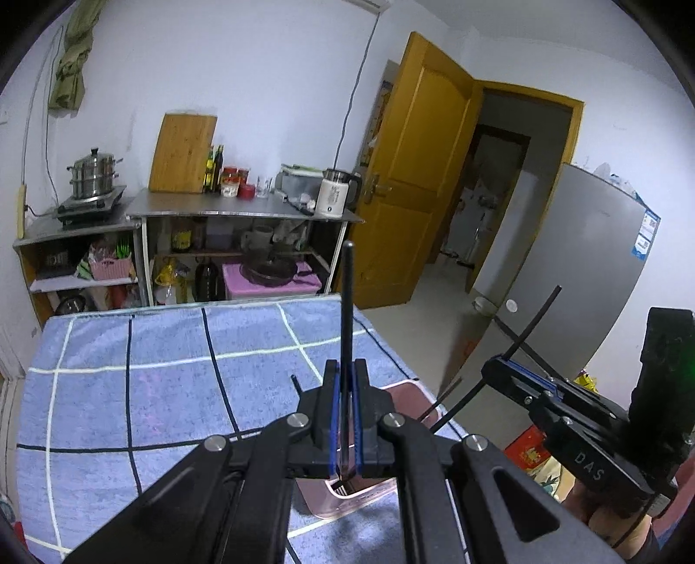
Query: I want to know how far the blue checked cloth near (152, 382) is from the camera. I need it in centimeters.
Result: 32.7 cm from the camera.
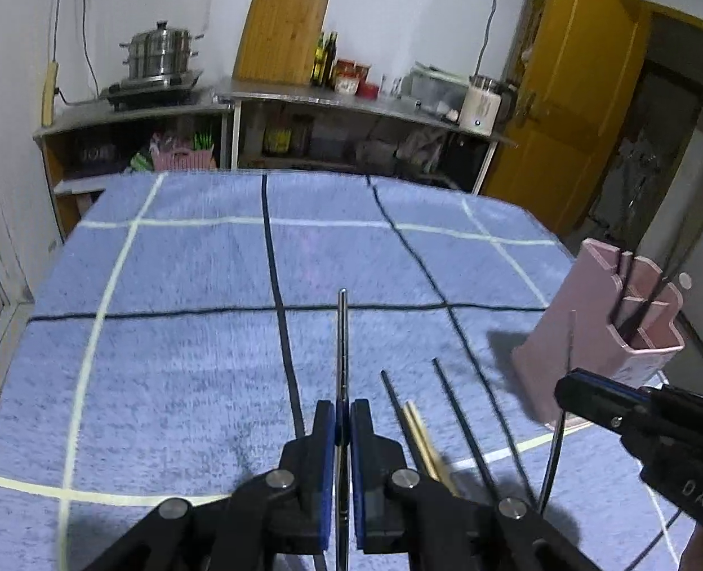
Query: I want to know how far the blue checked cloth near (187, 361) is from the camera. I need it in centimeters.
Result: 23.1 cm from the camera.
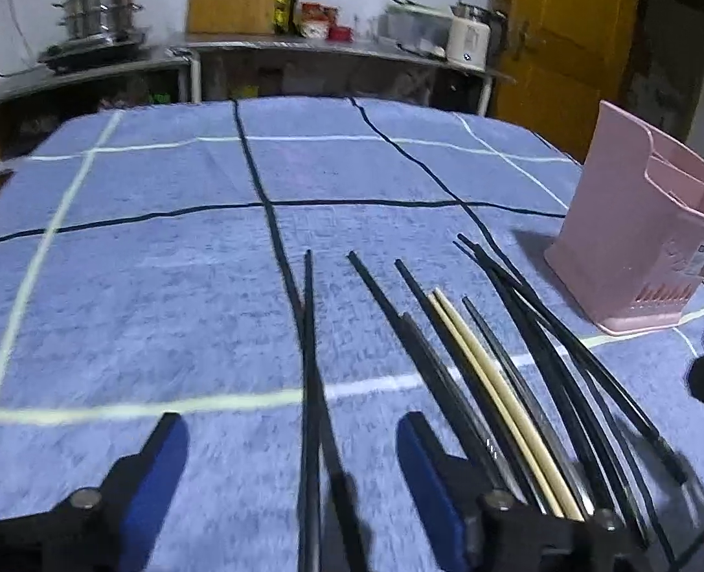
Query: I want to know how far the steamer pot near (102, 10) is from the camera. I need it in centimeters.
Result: 81.0 cm from the camera.
